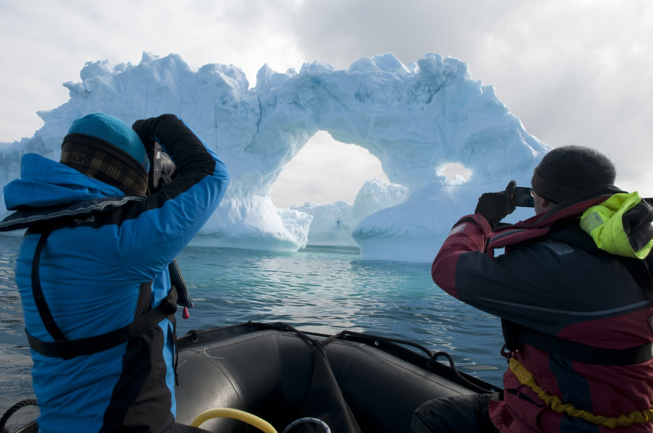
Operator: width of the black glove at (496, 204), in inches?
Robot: ~3.9 in
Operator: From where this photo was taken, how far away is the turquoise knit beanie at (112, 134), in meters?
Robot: ~1.025 m
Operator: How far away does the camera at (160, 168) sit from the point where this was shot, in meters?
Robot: ~1.160 m
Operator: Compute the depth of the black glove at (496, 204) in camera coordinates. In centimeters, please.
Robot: ~138.1 cm
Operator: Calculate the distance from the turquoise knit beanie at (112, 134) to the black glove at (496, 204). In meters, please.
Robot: ~1.152 m
